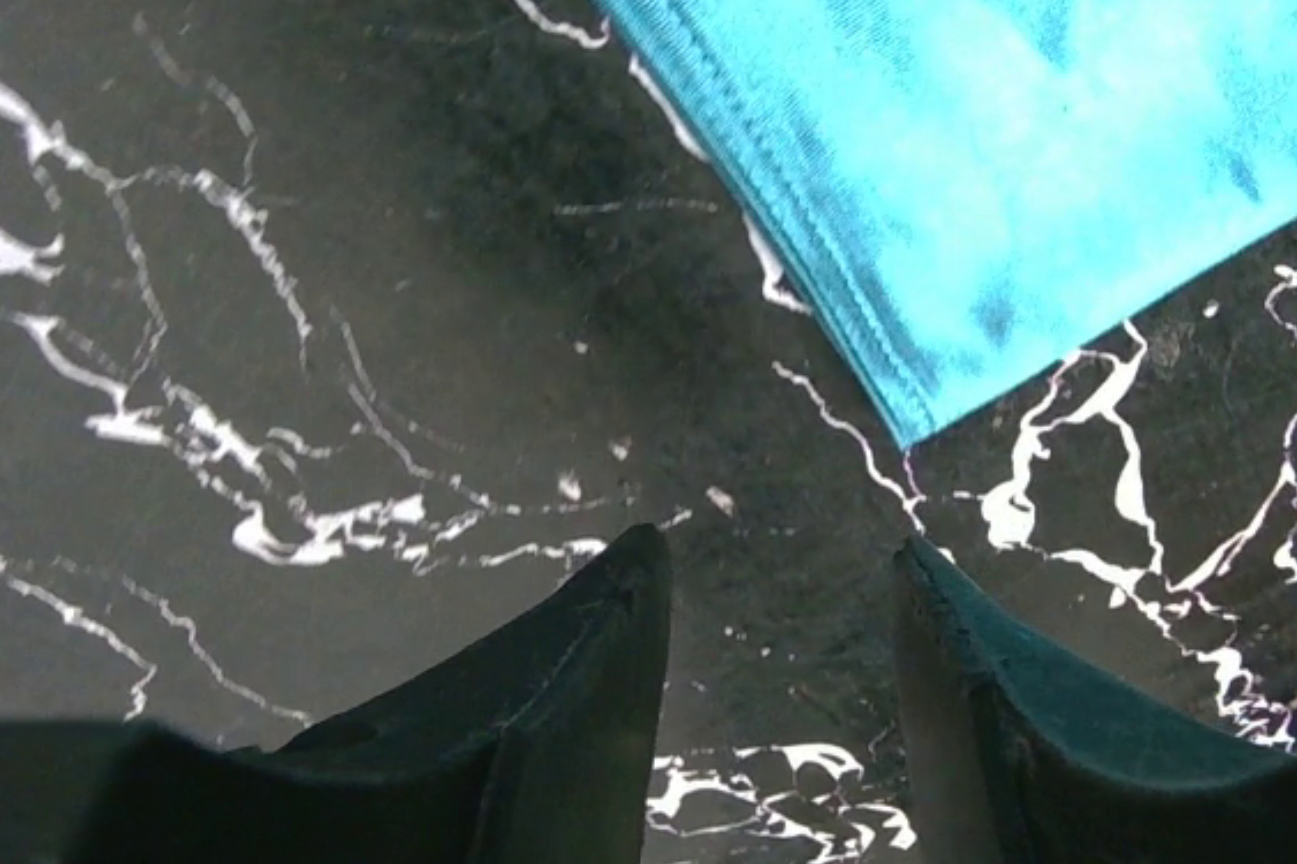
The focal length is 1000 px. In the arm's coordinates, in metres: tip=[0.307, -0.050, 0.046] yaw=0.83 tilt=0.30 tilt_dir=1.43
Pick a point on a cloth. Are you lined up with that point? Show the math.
Cloth: pixel (1028, 74)
Where the gripper would land: (729, 405)
Gap right in the picture: about 0.046 m
Gap up in the picture: about 0.055 m
Picture right, in the arm's axes = (cos(yaw), sin(yaw)) = (cos(0.83), sin(0.83)) = (0.675, 0.738)
Picture up, in the arm's axes = (-sin(yaw), cos(yaw)) = (-0.738, 0.675)
Move = gap right * picture right + gap up * picture up = 0.046 * (0.675, 0.738) + 0.055 * (-0.738, 0.675) = (-0.010, 0.071) m
Goal = tip + move = (0.307, -0.050) + (-0.010, 0.071) = (0.297, 0.021) m
Distance to move = sqrt((-0.010)^2 + 0.071^2) = 0.072 m
Lined up (within 0.02 m)? 0.072 >= 0.02, so no
